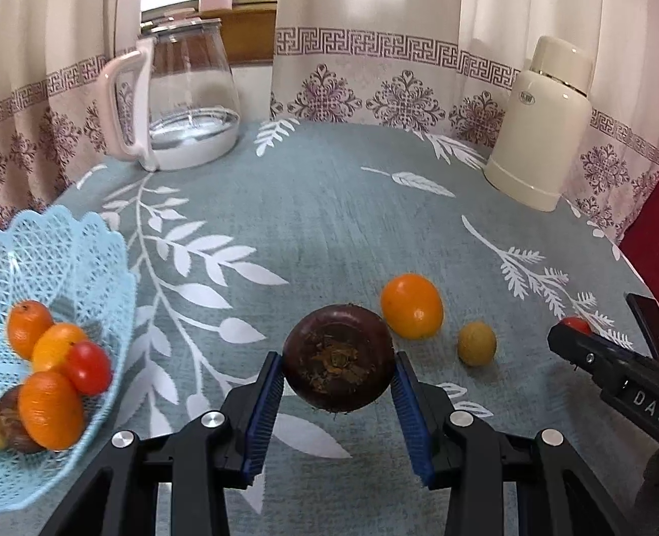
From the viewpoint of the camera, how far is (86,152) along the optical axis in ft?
1.477

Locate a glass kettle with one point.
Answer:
(186, 98)

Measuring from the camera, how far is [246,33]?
17.16 inches

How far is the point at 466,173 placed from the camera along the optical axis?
1.316 feet

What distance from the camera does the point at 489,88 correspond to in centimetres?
49.9

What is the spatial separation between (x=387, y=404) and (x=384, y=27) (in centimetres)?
57.4

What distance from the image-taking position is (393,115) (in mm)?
536

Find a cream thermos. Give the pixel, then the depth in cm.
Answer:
[541,123], 29.9 cm

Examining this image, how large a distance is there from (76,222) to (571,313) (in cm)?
40.3

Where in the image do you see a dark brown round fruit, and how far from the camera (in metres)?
(338, 359), 0.107 metres

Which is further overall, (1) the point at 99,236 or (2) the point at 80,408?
(1) the point at 99,236

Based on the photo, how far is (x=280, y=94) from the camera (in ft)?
1.536

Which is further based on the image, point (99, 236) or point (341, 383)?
point (99, 236)

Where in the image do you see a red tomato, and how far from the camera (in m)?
(88, 367), 0.113 m

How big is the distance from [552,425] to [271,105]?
570 mm

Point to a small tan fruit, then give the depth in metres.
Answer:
(476, 342), 0.166 metres

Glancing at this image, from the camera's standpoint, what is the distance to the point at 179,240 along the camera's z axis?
0.782 feet

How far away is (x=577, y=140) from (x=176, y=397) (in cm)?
51.2

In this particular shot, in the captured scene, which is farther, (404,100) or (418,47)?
(404,100)

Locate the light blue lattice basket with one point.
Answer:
[60, 255]

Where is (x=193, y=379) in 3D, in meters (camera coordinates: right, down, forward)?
(-0.076, 0.061, 0.154)

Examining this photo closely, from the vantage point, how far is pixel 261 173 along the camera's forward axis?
0.333 meters

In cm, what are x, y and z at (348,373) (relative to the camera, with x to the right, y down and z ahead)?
(0.7, 3.7, 10.6)
